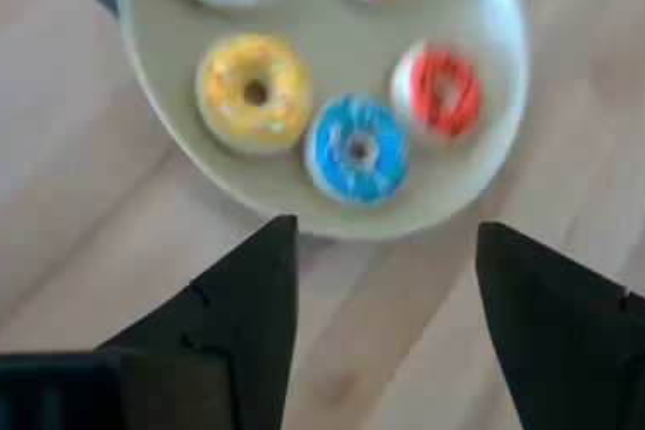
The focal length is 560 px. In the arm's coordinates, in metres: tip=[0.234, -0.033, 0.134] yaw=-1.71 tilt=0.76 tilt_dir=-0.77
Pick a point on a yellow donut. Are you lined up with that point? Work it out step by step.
Yellow donut: at (255, 98)
Spot straight below the gripper: (204, 264)
Error right in the picture ≈ 0.012 m
Error up in the picture ≈ 0.068 m
Picture right, in the arm's axes = (cos(yaw), sin(yaw)) = (cos(-1.71), sin(-1.71)) = (-0.139, -0.990)
Picture up, in the arm's axes = (-sin(yaw), cos(yaw)) = (0.990, -0.139)
Move = error right · picture right + error up · picture up = 0.012 · (-0.139, -0.990) + 0.068 · (0.990, -0.139) = (0.066, -0.021) m
Goal = tip + move = (0.234, -0.033) + (0.066, -0.021) = (0.300, -0.054) m
Distance to move = √(0.066² + (-0.021)²) = 0.069 m
Lined up (within 0.02 m)? 0.069 ≥ 0.02, so no
